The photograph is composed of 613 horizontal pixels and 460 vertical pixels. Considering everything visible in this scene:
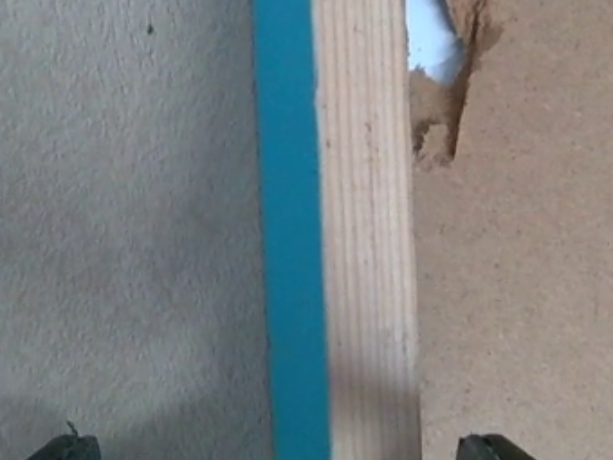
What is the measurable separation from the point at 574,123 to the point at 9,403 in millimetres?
107

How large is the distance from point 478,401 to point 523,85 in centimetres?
5.6

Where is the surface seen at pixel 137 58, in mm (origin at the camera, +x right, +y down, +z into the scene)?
(-24, -24, 97)

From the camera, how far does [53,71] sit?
0.093m

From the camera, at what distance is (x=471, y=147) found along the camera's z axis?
0.122 metres

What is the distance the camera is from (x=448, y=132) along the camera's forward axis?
4.73 inches

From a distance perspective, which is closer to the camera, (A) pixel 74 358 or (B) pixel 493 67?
(A) pixel 74 358

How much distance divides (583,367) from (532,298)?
0.019 m

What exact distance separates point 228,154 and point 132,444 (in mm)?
44

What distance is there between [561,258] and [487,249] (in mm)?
17

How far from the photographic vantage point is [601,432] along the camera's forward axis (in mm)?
139

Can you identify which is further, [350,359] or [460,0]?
[460,0]

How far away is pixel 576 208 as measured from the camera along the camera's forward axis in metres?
0.134

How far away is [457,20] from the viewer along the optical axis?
0.387 ft

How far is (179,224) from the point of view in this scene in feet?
0.332

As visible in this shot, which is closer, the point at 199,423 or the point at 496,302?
the point at 199,423

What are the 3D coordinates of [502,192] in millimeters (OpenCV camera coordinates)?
(34, -7, 126)

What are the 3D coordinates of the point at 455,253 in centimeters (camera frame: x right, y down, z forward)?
(2.5, 0.4, 12.2)

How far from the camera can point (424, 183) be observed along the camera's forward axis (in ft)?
0.389

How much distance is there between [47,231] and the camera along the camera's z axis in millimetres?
93

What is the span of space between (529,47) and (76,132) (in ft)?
0.265
